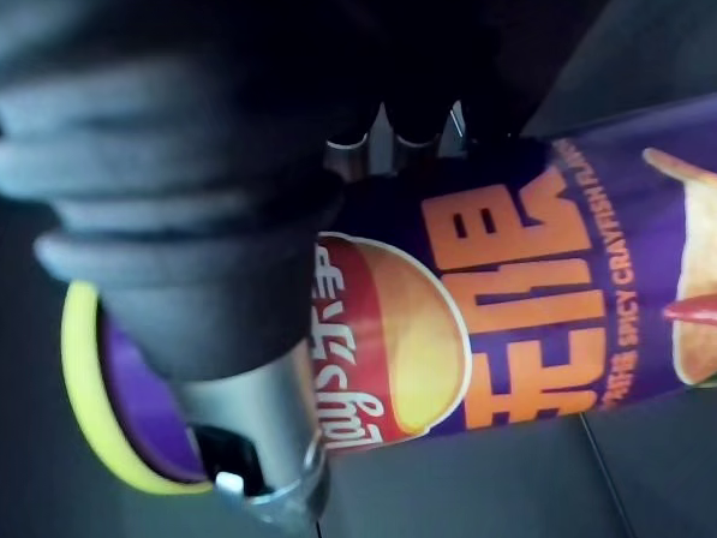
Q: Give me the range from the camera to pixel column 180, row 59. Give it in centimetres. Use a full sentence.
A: The z-distance from the camera to pixel column 180, row 59 is 4.1 centimetres.
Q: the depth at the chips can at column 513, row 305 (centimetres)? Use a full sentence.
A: Looking through the camera, the chips can at column 513, row 305 is about 7.6 centimetres away.
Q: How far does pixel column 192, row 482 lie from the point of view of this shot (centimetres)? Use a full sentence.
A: Measured from the camera, pixel column 192, row 482 is 9.2 centimetres away.
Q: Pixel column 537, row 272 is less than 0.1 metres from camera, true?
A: yes
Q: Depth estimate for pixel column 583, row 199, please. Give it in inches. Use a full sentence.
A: The estimated depth of pixel column 583, row 199 from the camera is 3.1 inches.
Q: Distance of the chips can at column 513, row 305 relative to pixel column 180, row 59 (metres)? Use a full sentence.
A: The distance from pixel column 180, row 59 to the chips can at column 513, row 305 is 0.070 metres.
